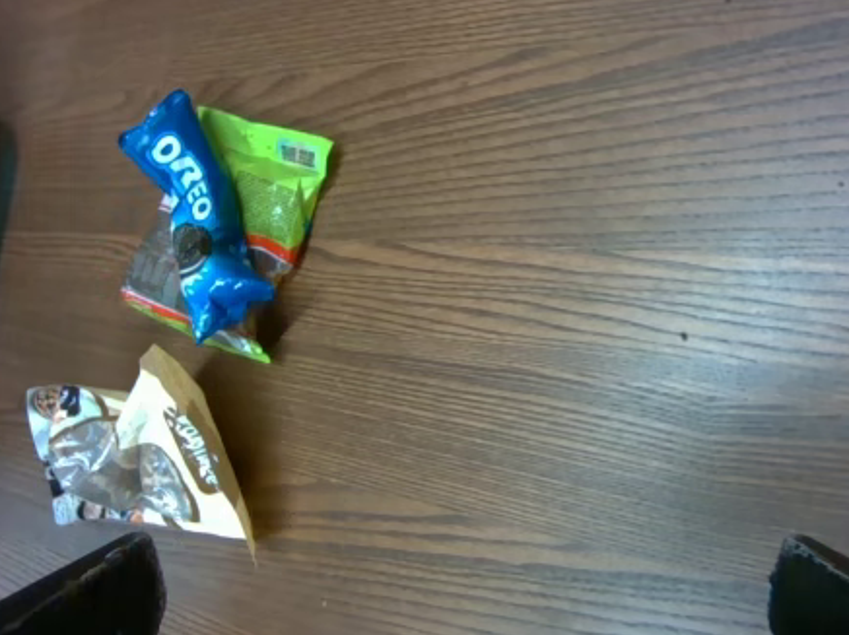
Prompt: How much do the fingers need to go left or right to get in line with the green packet near (271, 156)?
Response: Left by 13.7cm.

Prompt: What two moves in the plane perpendicular to the gripper's axis would put the TCP in line with the blue wrapper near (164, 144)?
Response: Left by 19.6cm and up by 1.6cm.

Prompt: Gripper-frame vertical error to the green packet near (271, 156)?
Response: Up by 0.4cm.

Prompt: how far ahead along the gripper direction is the green packet near (271, 156)
Response: Approximately 38.1cm.

Prompt: What's the camera's distance to the blue wrapper?
Response: Approximately 40.7cm.

